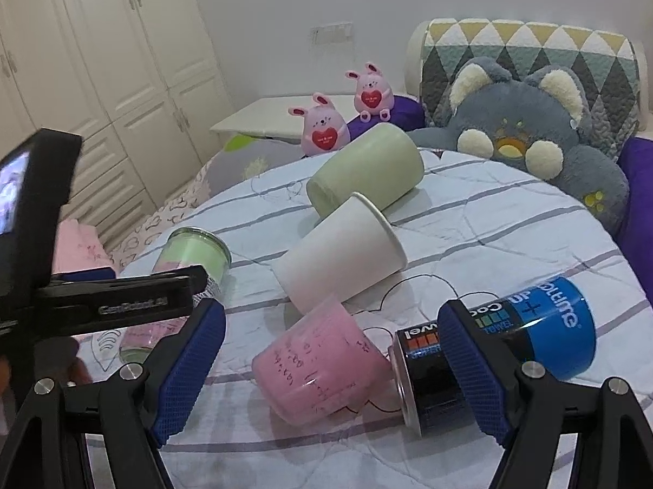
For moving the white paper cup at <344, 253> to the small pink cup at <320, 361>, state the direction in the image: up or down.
Down.
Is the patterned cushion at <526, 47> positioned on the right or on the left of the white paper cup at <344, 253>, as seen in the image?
Right.
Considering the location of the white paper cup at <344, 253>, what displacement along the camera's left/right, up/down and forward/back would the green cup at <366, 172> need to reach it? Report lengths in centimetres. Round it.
Left: 2 cm, then down: 7 cm, then back: 8 cm.
